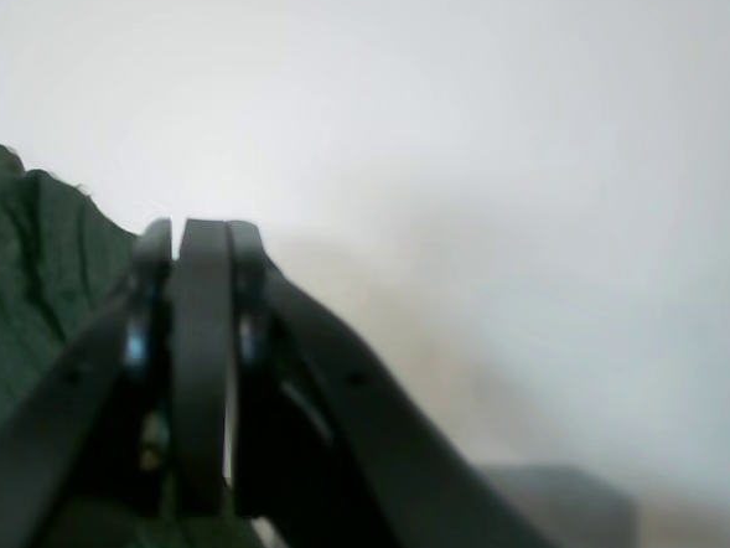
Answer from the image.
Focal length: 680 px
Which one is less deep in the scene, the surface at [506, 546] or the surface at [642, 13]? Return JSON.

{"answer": "surface at [506, 546]"}

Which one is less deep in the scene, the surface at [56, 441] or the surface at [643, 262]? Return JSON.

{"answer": "surface at [56, 441]"}

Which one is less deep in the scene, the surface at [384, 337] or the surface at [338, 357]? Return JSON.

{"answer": "surface at [338, 357]"}

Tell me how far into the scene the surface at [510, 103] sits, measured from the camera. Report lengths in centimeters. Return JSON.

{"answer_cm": 19.3}

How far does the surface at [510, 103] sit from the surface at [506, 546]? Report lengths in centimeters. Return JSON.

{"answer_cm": 14.9}

